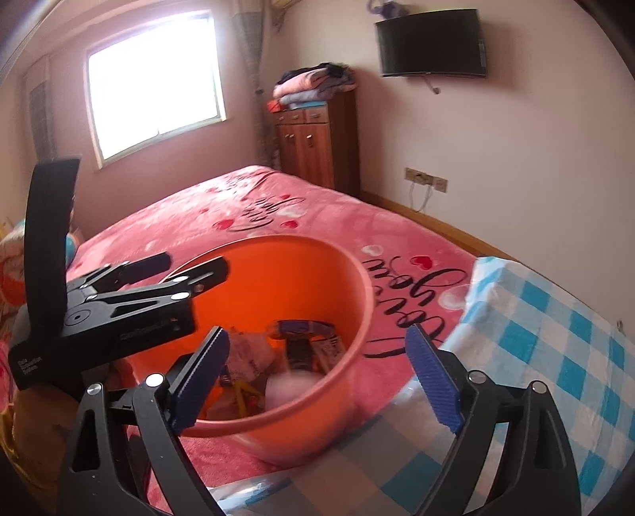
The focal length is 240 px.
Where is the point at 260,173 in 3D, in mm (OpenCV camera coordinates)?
(-341, -513, 1316)

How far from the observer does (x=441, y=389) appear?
7.6cm

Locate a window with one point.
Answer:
(155,87)

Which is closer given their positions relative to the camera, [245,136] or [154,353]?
[154,353]

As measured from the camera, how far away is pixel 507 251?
1.161 meters

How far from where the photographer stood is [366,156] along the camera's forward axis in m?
1.839

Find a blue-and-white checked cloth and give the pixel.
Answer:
[556, 349]

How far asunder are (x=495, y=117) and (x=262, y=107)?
7.094 feet

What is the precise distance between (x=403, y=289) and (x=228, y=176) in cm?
140.3

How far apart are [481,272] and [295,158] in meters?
2.086

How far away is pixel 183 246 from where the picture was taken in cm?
74.0

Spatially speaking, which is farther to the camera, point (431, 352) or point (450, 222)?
point (450, 222)

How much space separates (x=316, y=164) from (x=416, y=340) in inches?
79.41

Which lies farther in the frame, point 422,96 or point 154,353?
point 422,96

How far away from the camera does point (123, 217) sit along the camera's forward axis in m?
1.842

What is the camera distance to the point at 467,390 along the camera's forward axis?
67 millimetres

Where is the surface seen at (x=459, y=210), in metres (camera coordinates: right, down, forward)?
(0.896, -0.337, 1.359)

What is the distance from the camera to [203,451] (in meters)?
0.256

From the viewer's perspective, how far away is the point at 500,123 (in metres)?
0.859
